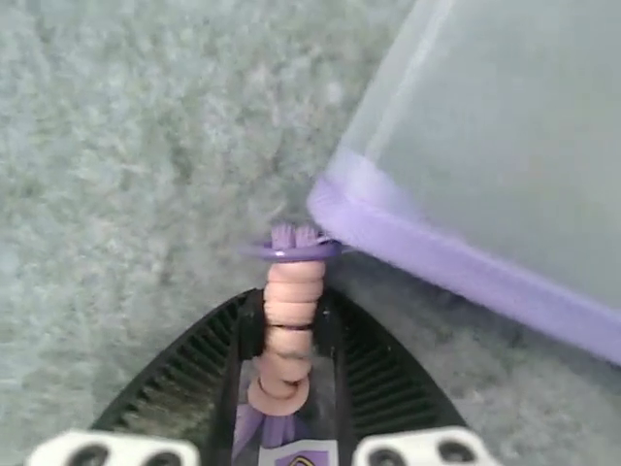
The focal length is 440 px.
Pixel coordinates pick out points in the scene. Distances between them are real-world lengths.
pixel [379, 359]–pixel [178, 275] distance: 6.6cm
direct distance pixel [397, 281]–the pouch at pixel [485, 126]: 4.8cm
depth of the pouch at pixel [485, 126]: 11.6cm
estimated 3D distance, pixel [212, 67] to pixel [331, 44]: 3.2cm
